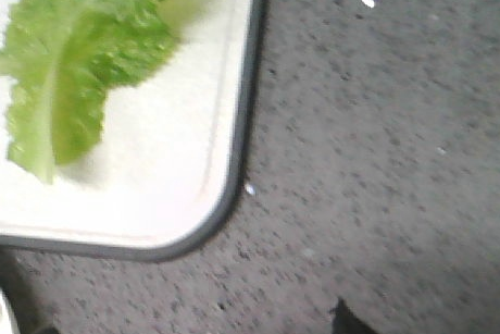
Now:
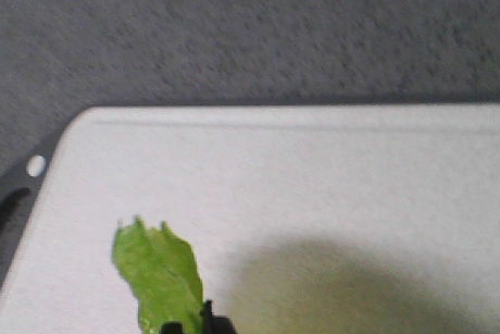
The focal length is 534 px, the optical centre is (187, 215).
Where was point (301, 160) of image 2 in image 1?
out of view
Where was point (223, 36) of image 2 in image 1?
out of view
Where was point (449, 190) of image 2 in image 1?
out of view
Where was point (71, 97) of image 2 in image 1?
out of view
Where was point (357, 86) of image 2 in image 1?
out of view
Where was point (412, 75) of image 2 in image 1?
out of view
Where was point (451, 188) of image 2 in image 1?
out of view
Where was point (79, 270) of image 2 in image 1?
out of view
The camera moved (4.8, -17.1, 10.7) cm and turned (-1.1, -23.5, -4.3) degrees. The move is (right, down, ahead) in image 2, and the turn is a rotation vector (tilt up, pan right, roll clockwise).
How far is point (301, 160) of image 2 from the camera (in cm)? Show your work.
Same point in image 1: out of view, so can't triangulate
Depth ≈ 22.7 cm
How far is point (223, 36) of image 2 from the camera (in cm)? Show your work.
Same point in image 1: out of view, so can't triangulate
Depth ≈ 29.8 cm
